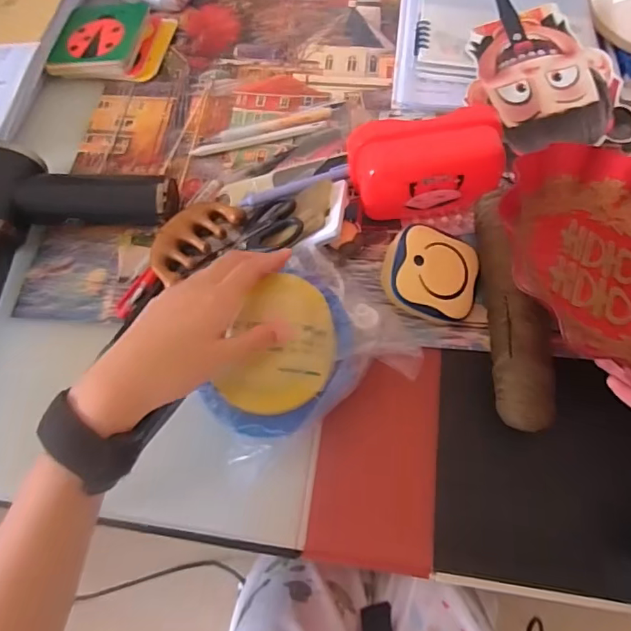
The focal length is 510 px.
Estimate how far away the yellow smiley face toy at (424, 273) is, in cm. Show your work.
Edges: (428, 225), (428, 320)
True size ≈ 8.0 cm
Size in pixels = 320 − 225 = 95 px
Distance from the camera = focal length × true size ÷ size in pixels = 510 × 8.0 ÷ 95 = 42.9 cm
